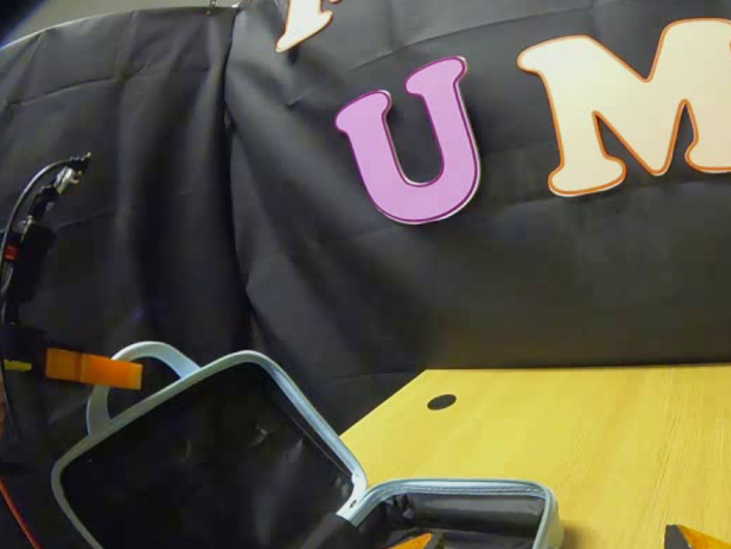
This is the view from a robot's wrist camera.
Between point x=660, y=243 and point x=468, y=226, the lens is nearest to point x=660, y=243.
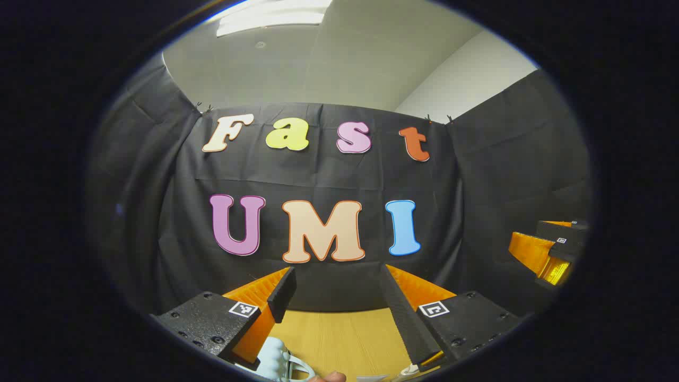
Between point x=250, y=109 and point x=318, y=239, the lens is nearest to point x=318, y=239.
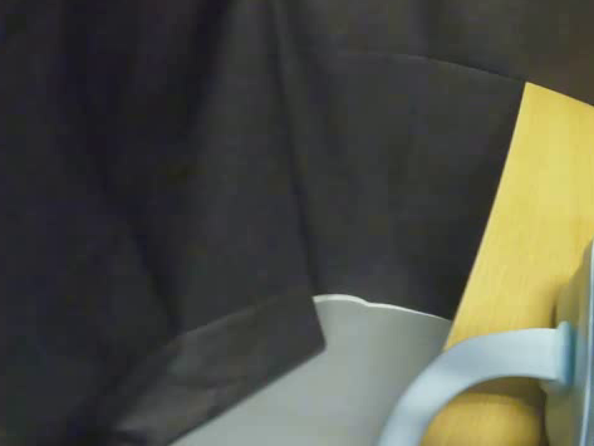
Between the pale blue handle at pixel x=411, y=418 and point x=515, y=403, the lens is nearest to the pale blue handle at pixel x=411, y=418.
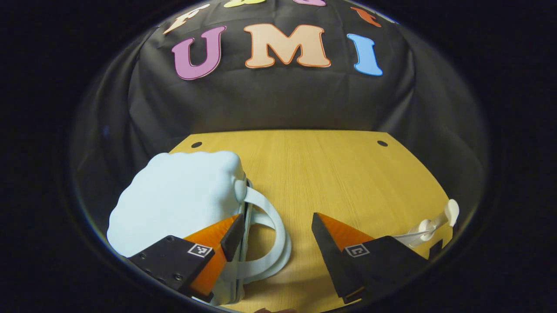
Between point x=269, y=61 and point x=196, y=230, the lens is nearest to point x=196, y=230.
